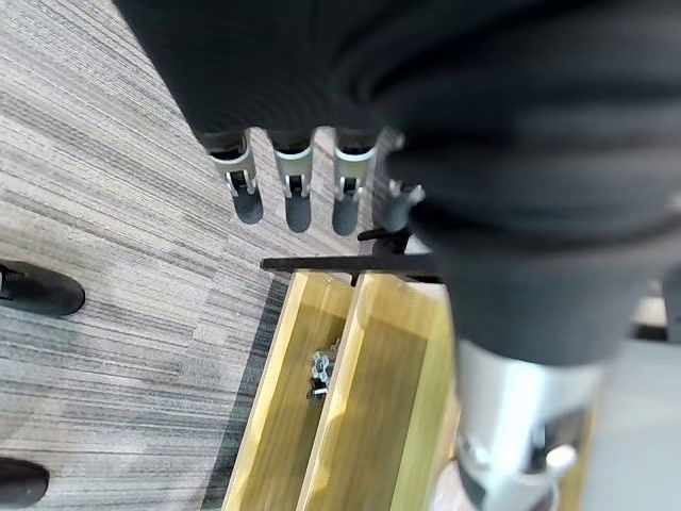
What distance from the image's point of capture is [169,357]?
62.4 centimetres

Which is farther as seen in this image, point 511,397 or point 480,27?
point 511,397

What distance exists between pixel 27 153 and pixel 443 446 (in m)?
0.70

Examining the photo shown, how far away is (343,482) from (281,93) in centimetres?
58.9

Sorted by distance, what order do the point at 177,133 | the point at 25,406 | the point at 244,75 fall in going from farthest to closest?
the point at 177,133, the point at 25,406, the point at 244,75

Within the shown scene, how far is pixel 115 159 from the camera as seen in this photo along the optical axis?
0.55 metres

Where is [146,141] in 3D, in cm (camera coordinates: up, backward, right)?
(23.7, -57.8, -34.8)

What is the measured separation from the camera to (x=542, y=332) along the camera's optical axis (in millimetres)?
60

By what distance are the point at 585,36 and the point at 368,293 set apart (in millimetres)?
521

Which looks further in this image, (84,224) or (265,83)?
(84,224)

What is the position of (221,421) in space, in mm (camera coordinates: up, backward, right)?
(-301, -699, -262)

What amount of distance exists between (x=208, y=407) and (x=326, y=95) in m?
0.73

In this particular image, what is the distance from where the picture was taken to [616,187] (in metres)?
0.05

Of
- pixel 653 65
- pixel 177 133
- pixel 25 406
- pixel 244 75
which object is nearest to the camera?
pixel 653 65

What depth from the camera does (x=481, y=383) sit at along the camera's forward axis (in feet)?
0.24

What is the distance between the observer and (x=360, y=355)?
0.55 m

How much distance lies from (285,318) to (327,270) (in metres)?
0.15

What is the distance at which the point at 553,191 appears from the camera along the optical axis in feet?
0.16

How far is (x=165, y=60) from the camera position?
6.4cm

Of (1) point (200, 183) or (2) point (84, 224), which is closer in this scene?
(2) point (84, 224)

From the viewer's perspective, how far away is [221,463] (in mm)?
704

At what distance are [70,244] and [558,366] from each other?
656 millimetres

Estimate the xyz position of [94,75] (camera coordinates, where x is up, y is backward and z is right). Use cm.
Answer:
(32.1, -52.2, -40.0)
